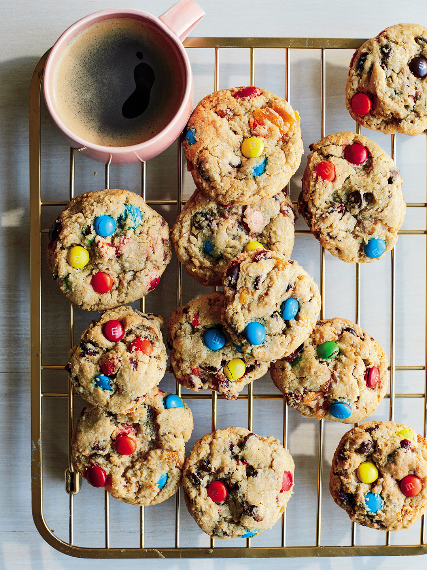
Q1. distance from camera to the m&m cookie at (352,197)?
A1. around 14.5 inches

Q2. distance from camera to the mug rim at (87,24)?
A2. around 13.6 inches

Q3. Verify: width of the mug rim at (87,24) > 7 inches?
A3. no

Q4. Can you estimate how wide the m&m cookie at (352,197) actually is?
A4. around 2.4 inches

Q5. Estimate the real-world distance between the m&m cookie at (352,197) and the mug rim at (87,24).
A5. around 6.8 inches

